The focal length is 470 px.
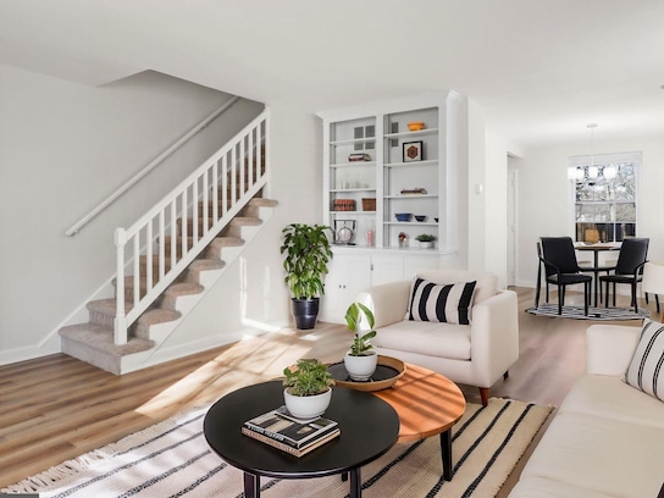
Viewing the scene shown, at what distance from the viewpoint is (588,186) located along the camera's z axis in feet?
25.6

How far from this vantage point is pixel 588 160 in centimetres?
769

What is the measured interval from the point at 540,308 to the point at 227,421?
5.55 meters

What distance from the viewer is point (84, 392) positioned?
3.27 metres

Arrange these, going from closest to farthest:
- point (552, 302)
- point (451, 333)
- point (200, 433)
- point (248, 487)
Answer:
1. point (248, 487)
2. point (200, 433)
3. point (451, 333)
4. point (552, 302)

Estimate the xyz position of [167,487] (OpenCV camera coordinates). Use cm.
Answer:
(-71, 102, 206)

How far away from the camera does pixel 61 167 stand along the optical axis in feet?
14.1

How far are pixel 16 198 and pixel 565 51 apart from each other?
4669mm

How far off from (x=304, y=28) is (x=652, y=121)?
5258 millimetres

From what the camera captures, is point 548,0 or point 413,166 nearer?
point 548,0

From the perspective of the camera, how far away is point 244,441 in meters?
1.62

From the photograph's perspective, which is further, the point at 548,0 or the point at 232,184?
the point at 232,184

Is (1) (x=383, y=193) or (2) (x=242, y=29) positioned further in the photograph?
(1) (x=383, y=193)

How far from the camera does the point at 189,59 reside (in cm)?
375

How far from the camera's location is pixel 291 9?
2845 mm

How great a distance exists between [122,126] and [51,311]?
1921 mm

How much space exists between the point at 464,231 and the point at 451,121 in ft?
3.79

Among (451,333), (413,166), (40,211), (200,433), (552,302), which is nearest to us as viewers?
(200,433)

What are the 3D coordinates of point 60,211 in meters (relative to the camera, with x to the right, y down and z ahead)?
(-2.49, -0.34, 4.30)

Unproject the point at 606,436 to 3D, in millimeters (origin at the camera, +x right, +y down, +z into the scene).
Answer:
(952, 649, 1647)

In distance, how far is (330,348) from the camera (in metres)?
4.37

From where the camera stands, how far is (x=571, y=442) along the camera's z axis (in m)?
1.61

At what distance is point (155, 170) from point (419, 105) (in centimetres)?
292
